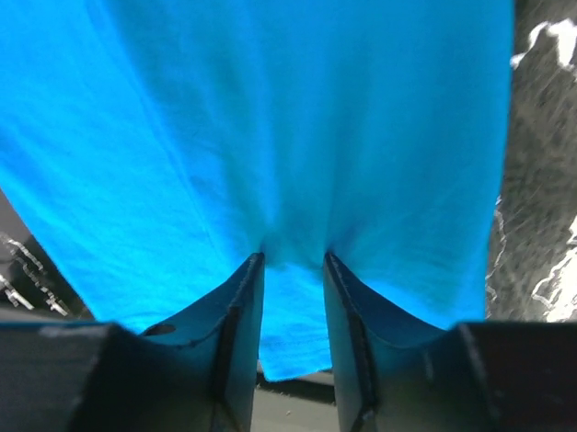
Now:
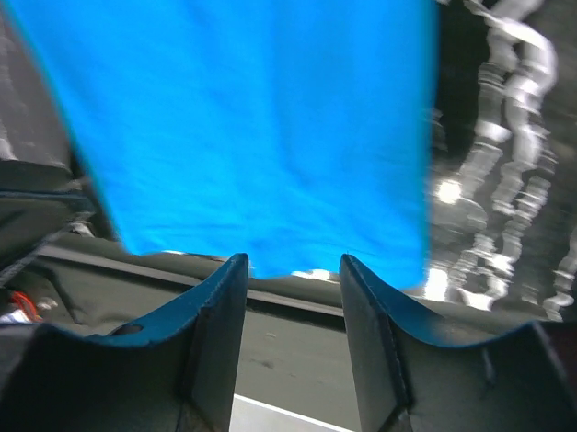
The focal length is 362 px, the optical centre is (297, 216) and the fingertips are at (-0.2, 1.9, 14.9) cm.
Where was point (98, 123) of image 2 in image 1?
[52, 208]
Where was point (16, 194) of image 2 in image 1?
out of view
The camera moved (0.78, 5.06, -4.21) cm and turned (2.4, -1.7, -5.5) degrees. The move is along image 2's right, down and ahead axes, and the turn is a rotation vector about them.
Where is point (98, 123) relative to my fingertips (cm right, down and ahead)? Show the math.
Match in image 1: (52, 208)
Lens distortion: small
Corrected for the turn = (52, 208) rotated by (-2.4, 1.7, 5.5) degrees = (69, 201)
Parallax in y = 201 - 123 = 78 px
Pixels from centre = 201 - 216 = -15 px
Depth = (focal length × move down - pixels from centre × move ahead) / parallax = (362 × 5.06 - (-15) × (-4.21)) / 78 = (1831.72 - 63.15) / 78 = 1768.57 / 78 = 22.7 cm
Right of the camera = (x - centre x) × depth / focal length = (98 - 297) × 22.7 / 362 = -12.5 cm
Down from the camera = (y - centre y) × depth / focal length = (123 - 216) × 22.7 / 362 = -5.8 cm
Offset = (right, down, depth) - fingertips = (-12.5, -5.8, 22.7) - (-0.2, 1.9, 14.9) = (-12.3, -7.7, 7.8) cm
Between the fingers? no
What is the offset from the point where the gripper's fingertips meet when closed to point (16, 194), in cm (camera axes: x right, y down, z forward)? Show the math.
Match in image 1: out of view, so can't triangulate
Estimated depth ≈ 19.4 cm
Right of the camera ≈ -15.3 cm
Down from the camera ≈ -1.2 cm
Offset = (right, down, depth) - fingertips = (-15.3, -1.2, 19.4) - (-0.2, 1.9, 14.9) = (-15.1, -3.1, 4.5) cm
Between the fingers? no
